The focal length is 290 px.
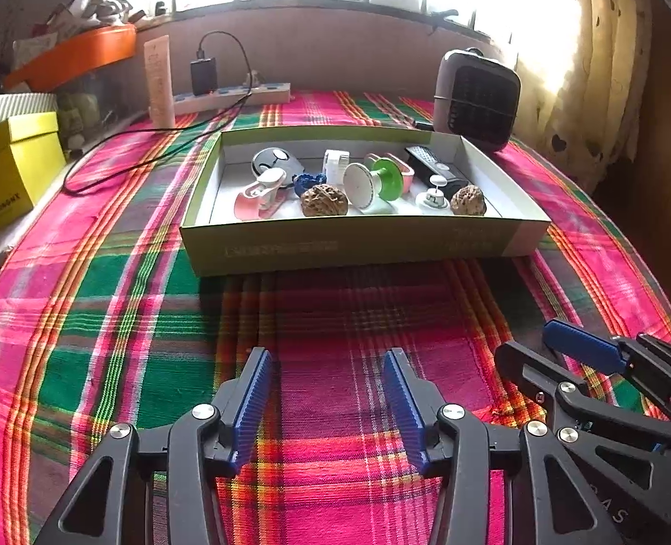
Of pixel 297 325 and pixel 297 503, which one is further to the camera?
pixel 297 325

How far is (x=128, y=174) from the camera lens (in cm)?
24.3

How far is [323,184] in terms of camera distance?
18.5cm

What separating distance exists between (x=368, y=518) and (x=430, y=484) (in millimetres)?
28

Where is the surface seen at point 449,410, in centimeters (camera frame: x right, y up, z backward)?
(3.4, -4.0, -7.5)

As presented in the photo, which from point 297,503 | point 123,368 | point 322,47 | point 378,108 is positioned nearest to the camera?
point 297,503

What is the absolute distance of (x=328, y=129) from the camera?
0.798ft

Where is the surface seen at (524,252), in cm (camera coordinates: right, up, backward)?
(14.2, 1.6, -18.8)

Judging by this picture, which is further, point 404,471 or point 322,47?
point 322,47

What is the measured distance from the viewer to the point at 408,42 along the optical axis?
495 mm

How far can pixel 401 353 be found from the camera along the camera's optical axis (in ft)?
0.36

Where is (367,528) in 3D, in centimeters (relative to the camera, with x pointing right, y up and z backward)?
(1.3, -9.5, -7.8)

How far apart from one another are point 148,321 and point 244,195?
0.10m

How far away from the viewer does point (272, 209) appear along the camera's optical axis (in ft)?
0.65

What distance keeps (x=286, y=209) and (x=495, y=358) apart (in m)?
0.16

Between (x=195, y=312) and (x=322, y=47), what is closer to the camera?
(x=195, y=312)

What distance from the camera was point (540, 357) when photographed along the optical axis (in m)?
0.10

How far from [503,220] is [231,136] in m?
0.23

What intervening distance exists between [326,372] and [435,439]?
0.07 meters

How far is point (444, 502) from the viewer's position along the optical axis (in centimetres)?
4.5

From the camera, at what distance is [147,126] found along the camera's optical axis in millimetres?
364

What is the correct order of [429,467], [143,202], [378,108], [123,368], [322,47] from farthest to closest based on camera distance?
[322,47], [378,108], [143,202], [123,368], [429,467]
